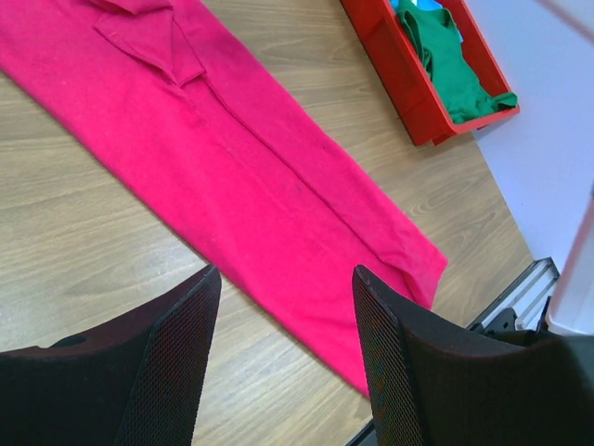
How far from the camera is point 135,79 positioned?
0.36 m

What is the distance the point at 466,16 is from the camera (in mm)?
717

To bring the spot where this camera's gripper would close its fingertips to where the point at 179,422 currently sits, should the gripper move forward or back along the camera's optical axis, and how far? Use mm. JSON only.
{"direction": "back", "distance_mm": 49}

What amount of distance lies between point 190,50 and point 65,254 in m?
0.26

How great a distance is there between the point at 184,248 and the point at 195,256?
0.01 meters

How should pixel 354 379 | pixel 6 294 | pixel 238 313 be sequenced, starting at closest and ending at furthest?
1. pixel 6 294
2. pixel 238 313
3. pixel 354 379

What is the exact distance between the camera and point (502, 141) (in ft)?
2.46

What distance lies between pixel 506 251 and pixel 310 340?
47.5 cm

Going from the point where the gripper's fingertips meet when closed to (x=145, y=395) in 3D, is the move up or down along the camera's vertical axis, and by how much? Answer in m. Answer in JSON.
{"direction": "down", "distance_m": 0.018}

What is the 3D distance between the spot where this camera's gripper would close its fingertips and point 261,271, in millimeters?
233

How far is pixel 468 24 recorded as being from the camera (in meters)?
0.72

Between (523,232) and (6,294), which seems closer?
(6,294)

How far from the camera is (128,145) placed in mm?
342

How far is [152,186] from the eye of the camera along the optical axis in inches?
13.54

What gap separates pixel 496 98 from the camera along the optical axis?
2.291 ft

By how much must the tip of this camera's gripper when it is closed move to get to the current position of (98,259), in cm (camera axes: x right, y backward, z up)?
(-16.3, -15.5, -0.8)

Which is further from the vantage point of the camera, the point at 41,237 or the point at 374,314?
the point at 41,237

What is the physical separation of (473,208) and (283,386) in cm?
48.4

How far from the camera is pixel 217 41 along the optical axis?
43.8 cm

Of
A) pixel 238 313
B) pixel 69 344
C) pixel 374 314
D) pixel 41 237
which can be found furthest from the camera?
pixel 238 313

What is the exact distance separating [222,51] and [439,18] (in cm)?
44.7

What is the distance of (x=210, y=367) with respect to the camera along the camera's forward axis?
1.073 feet

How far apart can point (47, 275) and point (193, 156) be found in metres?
0.17

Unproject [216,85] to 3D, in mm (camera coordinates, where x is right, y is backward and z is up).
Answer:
(-96, -420, 165)

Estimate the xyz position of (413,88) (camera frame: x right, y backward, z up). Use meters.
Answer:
(0.180, -0.571, 0.219)

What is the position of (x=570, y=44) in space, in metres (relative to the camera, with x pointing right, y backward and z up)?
(0.476, -0.632, 0.322)

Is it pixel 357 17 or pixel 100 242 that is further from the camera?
pixel 357 17
